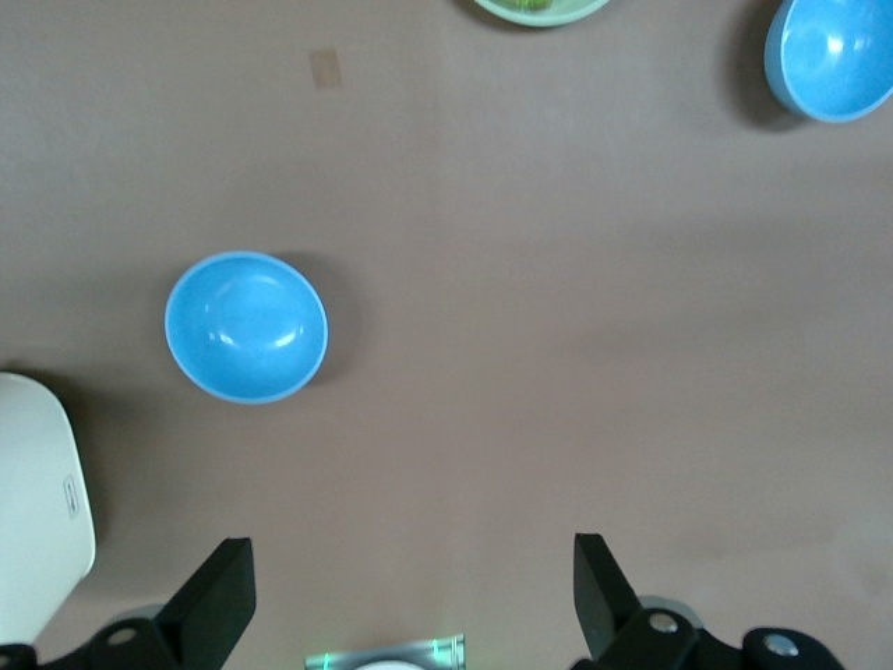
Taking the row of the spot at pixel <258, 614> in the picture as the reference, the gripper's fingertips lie above it.
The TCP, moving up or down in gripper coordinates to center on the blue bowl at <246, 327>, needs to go 45mm up.
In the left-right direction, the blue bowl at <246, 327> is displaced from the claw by 183mm left.
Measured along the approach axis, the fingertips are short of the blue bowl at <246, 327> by 349mm.
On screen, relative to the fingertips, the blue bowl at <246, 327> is higher.
